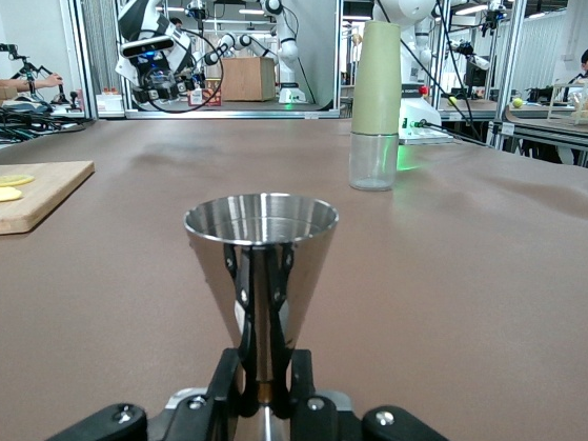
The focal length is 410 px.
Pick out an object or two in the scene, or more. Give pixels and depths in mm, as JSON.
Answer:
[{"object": "jigger", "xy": [261, 263], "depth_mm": 105}]

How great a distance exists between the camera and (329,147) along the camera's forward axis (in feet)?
3.335

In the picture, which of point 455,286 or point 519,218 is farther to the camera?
point 519,218

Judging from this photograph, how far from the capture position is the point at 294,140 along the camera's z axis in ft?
3.749

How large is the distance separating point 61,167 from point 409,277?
60.6cm

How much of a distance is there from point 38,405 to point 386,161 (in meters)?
0.514

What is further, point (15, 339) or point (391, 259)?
point (391, 259)

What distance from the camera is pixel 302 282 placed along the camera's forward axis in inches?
4.46

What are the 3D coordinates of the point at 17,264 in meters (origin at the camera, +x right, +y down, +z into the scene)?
(-0.246, 0.039, 0.358)

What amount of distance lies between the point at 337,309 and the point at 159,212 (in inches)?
11.85

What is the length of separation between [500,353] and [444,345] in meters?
0.032

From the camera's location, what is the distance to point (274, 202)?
0.482 ft

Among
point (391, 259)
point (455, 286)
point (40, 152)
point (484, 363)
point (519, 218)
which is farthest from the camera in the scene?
point (40, 152)

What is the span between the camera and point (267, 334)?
117 millimetres

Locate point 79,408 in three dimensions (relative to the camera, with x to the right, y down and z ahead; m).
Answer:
(-0.107, 0.093, 0.200)

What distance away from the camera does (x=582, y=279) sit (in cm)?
33.8

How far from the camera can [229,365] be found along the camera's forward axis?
0.473 feet

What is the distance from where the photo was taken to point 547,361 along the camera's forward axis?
237 millimetres
